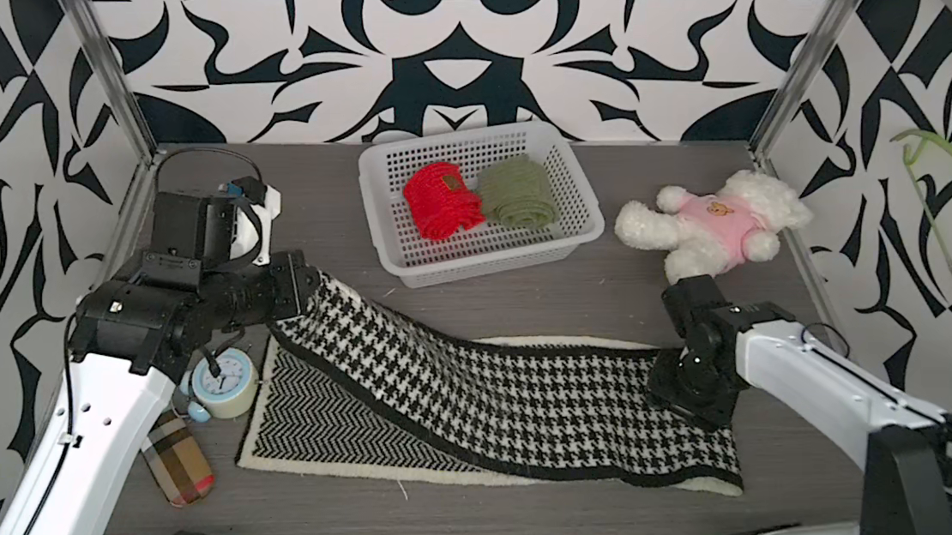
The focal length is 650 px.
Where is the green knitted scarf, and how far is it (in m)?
(518, 192), 1.061 m
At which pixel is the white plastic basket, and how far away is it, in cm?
(491, 246), 107.7 cm
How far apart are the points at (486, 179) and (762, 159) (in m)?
0.57
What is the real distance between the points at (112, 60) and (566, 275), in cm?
83.6
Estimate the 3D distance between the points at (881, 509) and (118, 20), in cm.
113.5
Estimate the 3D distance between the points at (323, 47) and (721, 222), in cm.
70.2
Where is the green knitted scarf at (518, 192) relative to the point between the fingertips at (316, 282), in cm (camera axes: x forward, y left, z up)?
33.1, -27.1, 11.1
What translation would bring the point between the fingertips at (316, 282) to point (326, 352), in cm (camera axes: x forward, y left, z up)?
3.2, -0.6, -8.6
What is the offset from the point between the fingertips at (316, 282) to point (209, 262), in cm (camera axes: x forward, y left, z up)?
-18.3, 5.8, 3.6
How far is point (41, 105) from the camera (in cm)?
95.0
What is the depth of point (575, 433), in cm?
85.2
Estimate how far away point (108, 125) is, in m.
1.15
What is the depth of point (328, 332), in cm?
75.5
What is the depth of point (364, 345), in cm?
76.9
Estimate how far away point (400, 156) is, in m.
1.09
